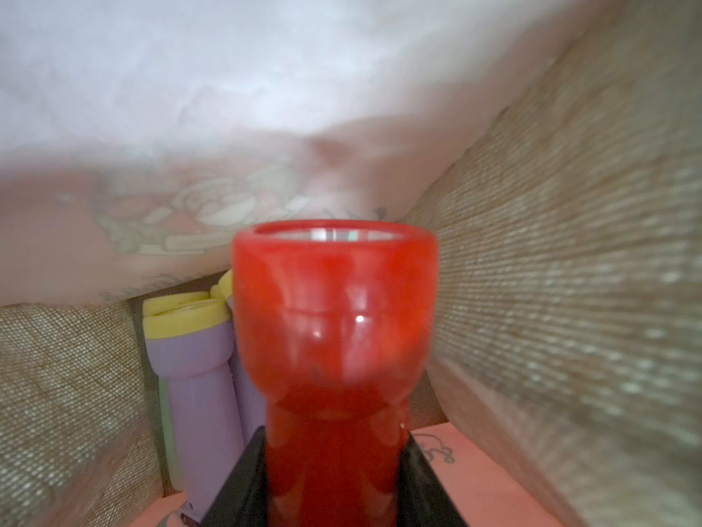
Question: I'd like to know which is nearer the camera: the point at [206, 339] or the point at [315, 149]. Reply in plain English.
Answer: Looks like the point at [315, 149].

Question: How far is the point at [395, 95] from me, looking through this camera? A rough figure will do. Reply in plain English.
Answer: It's roughly 0.07 m from the lens.

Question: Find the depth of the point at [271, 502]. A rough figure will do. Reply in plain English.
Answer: 0.07 m or so.

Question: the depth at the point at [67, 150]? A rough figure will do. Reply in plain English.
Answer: 0.06 m or so.

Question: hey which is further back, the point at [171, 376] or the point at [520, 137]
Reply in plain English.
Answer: The farther one is the point at [171, 376].

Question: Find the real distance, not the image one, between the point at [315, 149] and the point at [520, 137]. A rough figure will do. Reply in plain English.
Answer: I'd say 0.05 m.

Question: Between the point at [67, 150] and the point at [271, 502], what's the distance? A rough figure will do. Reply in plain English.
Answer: About 0.09 m.

